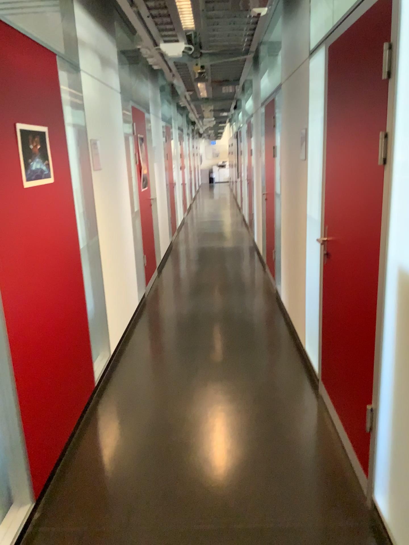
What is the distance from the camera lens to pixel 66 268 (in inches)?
103

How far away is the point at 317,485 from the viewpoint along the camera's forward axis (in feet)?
7.05

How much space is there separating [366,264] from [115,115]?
111 inches

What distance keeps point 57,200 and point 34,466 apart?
4.36 ft

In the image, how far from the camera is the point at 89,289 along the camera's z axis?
3072mm

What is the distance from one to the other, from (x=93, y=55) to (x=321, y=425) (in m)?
3.05

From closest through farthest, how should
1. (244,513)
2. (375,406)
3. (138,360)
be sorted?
(375,406), (244,513), (138,360)

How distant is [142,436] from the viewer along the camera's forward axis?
8.52 feet

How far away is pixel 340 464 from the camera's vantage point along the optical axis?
228cm

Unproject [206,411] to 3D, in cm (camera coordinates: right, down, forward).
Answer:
(2, 90, 282)

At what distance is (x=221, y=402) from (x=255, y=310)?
5.84 feet

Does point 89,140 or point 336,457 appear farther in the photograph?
point 89,140

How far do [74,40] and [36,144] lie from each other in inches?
48.3

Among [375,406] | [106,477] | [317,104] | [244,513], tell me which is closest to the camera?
[375,406]

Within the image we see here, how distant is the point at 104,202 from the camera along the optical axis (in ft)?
11.8

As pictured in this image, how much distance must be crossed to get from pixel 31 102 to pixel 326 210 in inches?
63.9

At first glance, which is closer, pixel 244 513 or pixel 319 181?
pixel 244 513

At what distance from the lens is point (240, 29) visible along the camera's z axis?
3.14 metres

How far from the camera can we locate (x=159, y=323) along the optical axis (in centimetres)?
437

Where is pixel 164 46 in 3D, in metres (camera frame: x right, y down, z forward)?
(-0.28, -1.58, 3.24)

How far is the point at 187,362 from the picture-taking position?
138 inches

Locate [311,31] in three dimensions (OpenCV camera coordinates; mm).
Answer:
(696, -1521, 2924)

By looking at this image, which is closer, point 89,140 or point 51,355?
point 51,355
